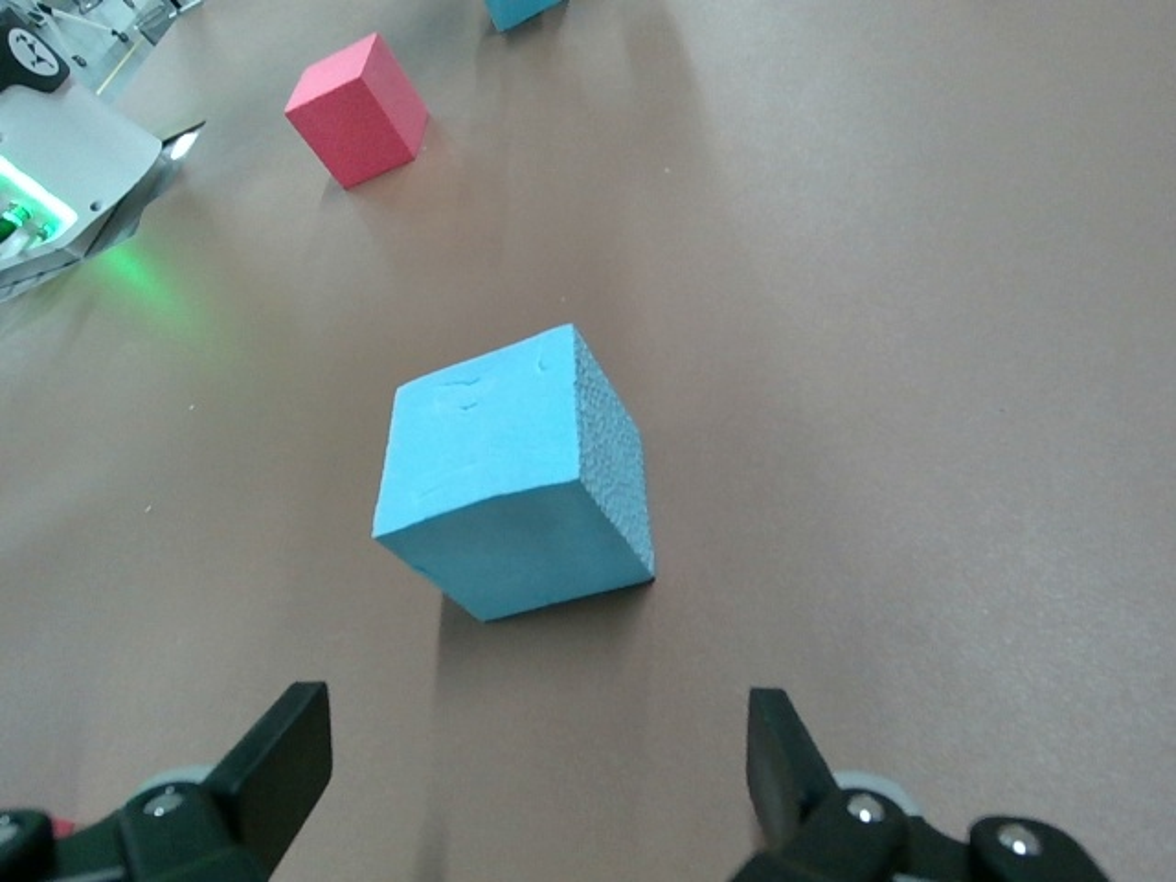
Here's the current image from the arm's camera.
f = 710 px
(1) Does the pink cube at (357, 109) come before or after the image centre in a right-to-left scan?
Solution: after
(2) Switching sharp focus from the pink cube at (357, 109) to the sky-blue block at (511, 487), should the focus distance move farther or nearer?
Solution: nearer
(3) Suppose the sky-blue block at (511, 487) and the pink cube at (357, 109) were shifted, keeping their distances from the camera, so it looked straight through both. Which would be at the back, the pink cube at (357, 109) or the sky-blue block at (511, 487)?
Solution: the pink cube
